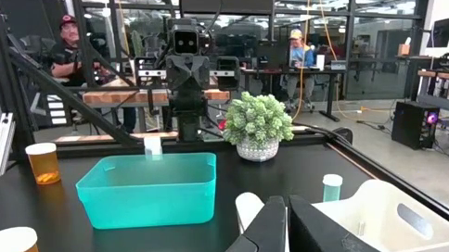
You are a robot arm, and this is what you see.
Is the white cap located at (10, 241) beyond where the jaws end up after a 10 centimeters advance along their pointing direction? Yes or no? yes
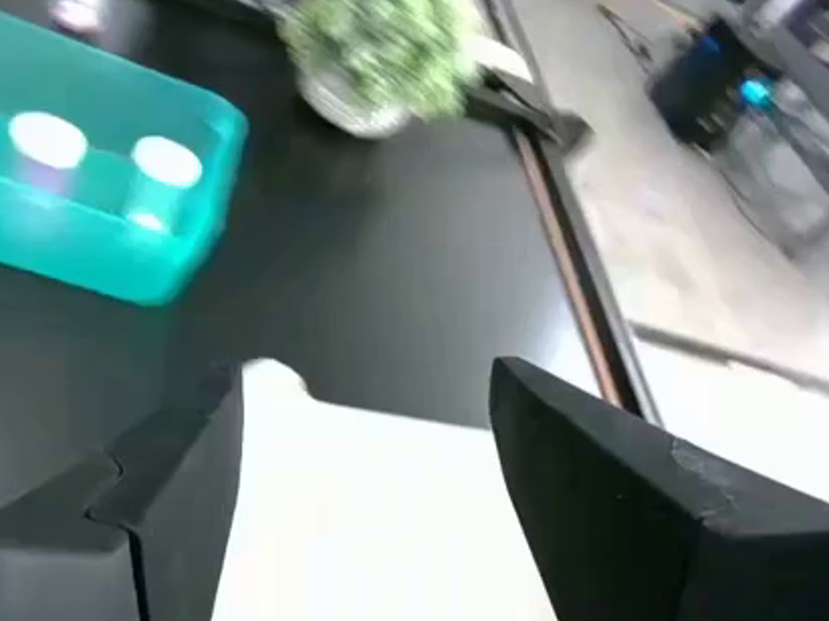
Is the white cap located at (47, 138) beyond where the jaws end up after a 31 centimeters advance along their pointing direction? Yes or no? no
